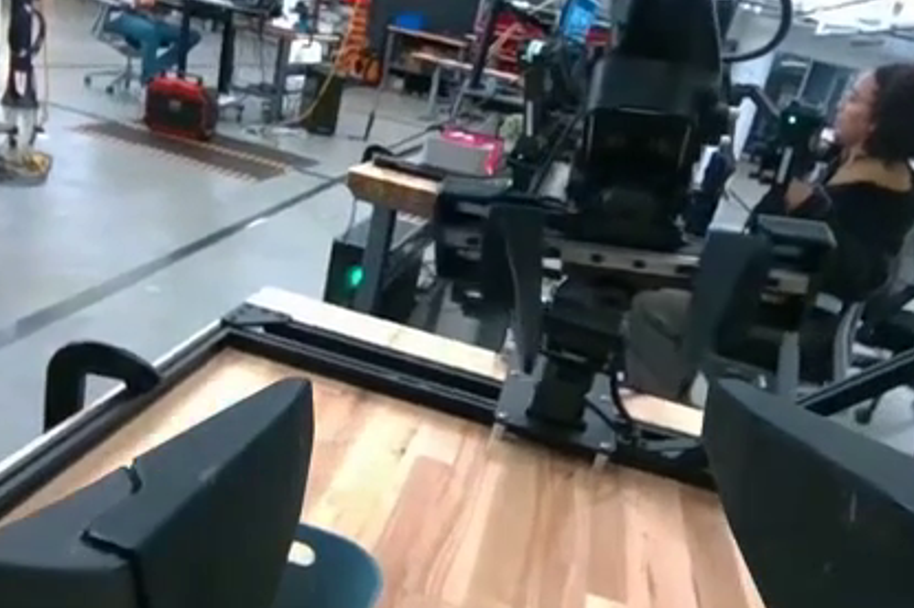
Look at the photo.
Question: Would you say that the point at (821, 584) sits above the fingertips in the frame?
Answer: No

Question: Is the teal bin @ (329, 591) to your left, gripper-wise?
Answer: Yes

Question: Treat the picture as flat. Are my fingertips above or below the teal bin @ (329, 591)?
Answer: Above

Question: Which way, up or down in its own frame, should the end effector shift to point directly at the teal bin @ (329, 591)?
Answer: Down

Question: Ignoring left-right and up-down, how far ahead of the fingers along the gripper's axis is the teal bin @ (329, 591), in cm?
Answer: Approx. 24.7 cm

